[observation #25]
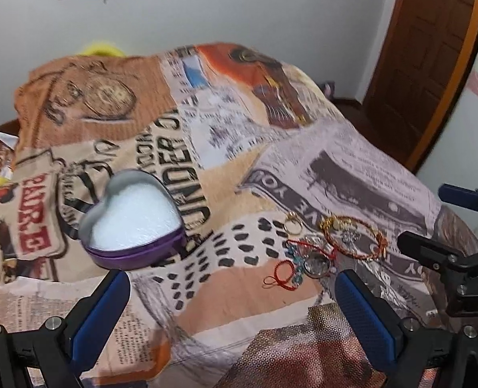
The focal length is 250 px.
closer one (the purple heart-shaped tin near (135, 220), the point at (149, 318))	point at (149, 318)
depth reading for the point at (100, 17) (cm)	84.6
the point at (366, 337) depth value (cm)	7.3
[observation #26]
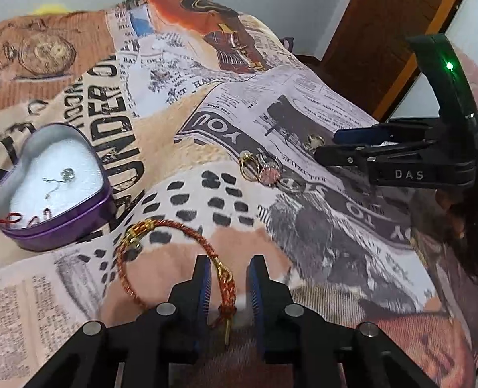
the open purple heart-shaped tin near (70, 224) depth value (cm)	13.4
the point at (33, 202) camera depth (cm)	13.2
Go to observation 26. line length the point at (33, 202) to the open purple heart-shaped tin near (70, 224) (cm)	4.1
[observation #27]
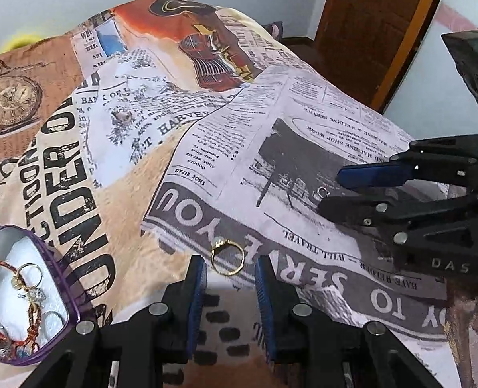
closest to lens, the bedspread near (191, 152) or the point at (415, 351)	point at (415, 351)
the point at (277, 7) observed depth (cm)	138.3
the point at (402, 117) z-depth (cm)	94.7
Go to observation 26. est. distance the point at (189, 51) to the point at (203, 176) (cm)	29.9
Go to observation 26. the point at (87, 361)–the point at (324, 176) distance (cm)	19.4
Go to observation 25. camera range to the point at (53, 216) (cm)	21.3
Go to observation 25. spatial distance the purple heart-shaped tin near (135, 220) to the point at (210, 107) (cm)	26.7
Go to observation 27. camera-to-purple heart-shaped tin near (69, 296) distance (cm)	10.9
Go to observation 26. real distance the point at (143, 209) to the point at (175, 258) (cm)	4.0
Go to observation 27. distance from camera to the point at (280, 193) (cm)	16.1
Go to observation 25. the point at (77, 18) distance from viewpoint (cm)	78.5
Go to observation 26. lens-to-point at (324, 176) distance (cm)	19.3
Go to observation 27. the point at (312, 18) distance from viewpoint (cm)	162.4
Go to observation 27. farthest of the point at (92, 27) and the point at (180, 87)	point at (92, 27)
